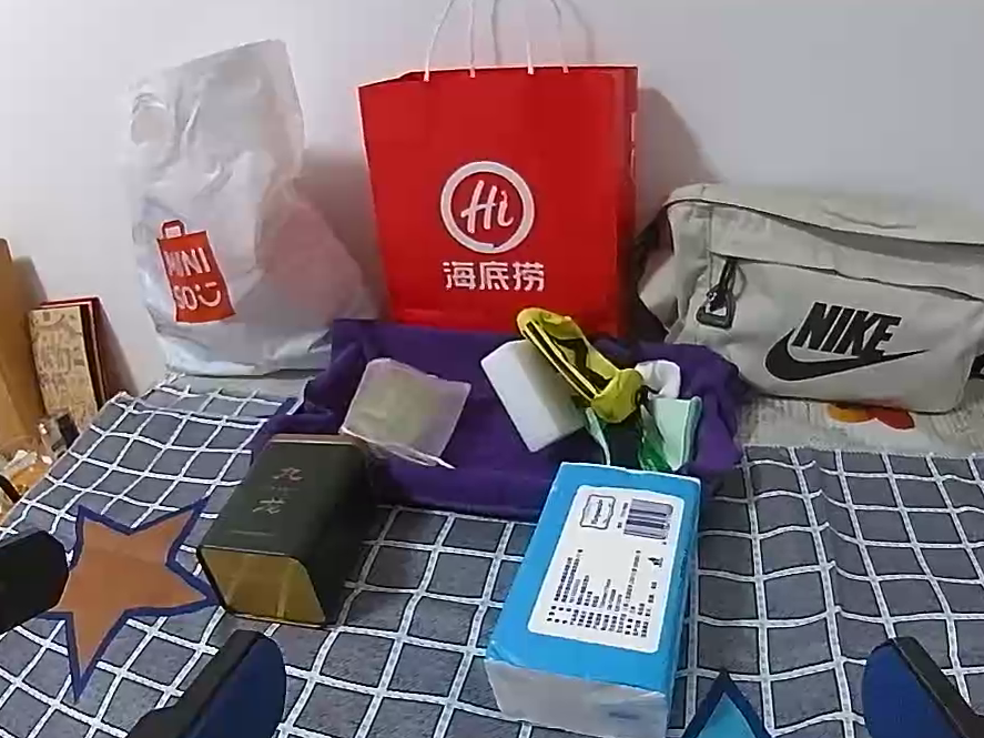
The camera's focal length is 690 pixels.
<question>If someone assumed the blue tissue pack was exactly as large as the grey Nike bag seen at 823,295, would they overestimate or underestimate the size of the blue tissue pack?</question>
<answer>overestimate</answer>
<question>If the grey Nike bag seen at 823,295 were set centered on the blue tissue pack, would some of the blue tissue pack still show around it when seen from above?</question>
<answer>no</answer>
